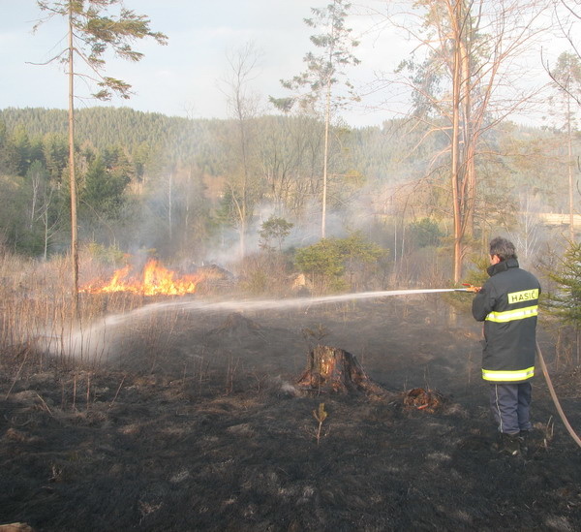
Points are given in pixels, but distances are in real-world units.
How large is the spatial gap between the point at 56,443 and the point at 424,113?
11674mm

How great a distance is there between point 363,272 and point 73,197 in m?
11.3

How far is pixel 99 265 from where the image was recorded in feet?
67.4

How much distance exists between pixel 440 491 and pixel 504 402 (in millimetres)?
1409

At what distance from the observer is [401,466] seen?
4.14 m

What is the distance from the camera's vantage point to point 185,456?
427 centimetres

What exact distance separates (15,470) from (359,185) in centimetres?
2555

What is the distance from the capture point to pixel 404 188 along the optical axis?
12586 mm

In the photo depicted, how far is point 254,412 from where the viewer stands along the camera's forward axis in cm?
575

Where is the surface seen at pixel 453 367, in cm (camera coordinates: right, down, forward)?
(307, 191, 888)

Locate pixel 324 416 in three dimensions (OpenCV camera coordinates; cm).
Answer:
(34, 149, 470)

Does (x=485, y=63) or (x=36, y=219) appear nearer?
(x=485, y=63)

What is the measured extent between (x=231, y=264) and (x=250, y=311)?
10926 mm

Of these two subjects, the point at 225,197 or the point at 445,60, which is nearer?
the point at 445,60

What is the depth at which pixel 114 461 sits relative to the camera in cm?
411

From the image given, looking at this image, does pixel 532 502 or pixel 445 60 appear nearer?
pixel 532 502

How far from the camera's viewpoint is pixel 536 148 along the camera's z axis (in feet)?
41.3

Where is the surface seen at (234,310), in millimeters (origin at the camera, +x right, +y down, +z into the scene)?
(-1719, 1375, 14602)

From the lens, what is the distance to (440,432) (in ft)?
16.5

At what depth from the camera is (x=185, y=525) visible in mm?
3135

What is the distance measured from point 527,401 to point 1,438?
5.06m

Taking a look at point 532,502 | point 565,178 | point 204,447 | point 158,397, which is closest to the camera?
point 532,502

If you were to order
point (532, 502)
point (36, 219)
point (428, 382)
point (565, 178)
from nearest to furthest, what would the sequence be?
point (532, 502) < point (428, 382) < point (36, 219) < point (565, 178)
